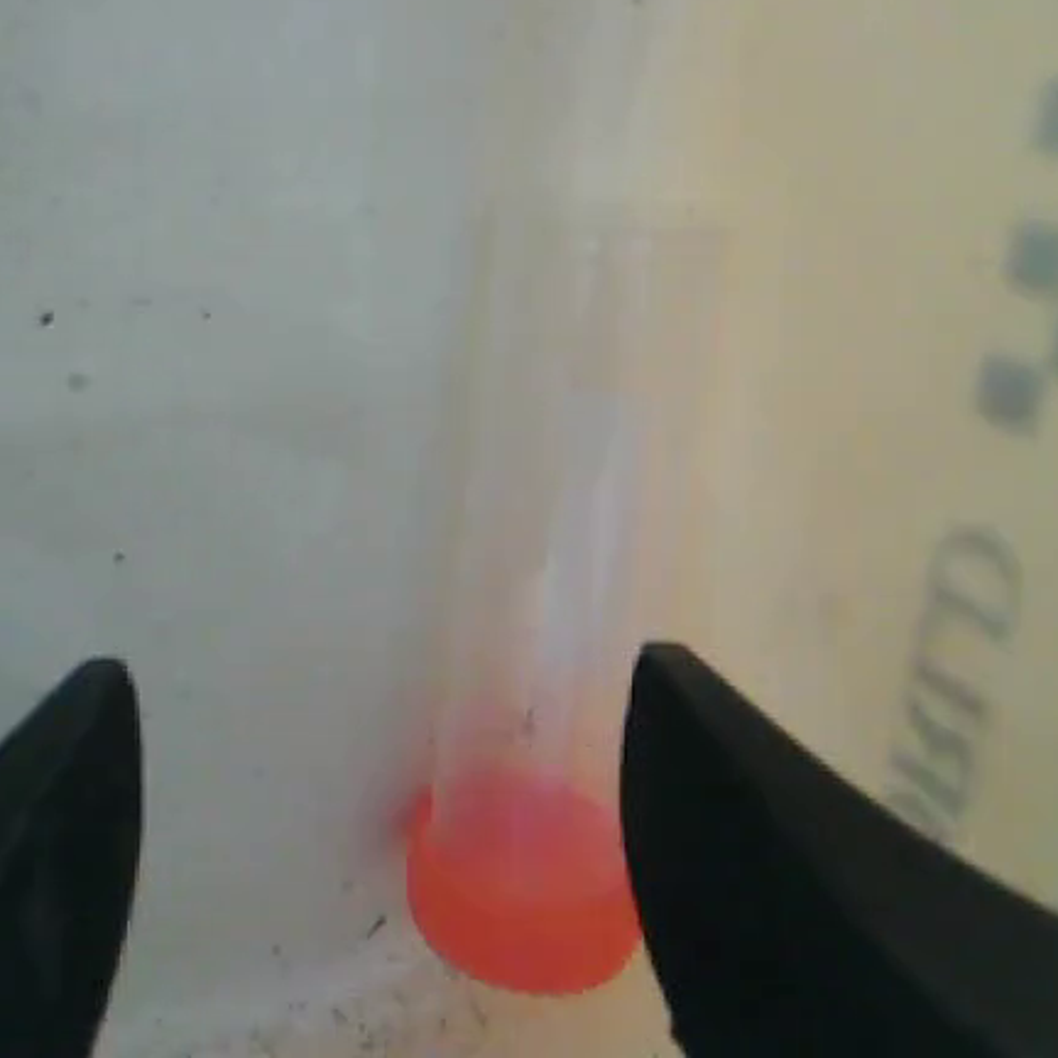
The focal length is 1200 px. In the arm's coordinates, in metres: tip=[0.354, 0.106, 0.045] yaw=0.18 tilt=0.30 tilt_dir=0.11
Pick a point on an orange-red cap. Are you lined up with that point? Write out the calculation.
Orange-red cap: pixel (520, 875)
Where the gripper would land: (277, 540)
Offset right in the picture ≈ 0.030 m
Offset up in the picture ≈ -0.047 m
Picture right, in the arm's axes = (cos(yaw), sin(yaw)) = (cos(0.18), sin(0.18)) = (0.984, 0.179)
Picture up, in the arm's axes = (-sin(yaw), cos(yaw)) = (-0.179, 0.984)
Move = offset right × picture right + offset up × picture up = 0.030 × (0.984, 0.179) + (-0.047) × (-0.179, 0.984) = (0.038, -0.041) m
Target = tip + move = (0.354, 0.106) + (0.038, -0.041) = (0.392, 0.065) m
Length of the move = √(0.038² + (-0.041)²) = 0.056 m
Lined up (within 0.02 m)? 0.056 ≥ 0.02, so no
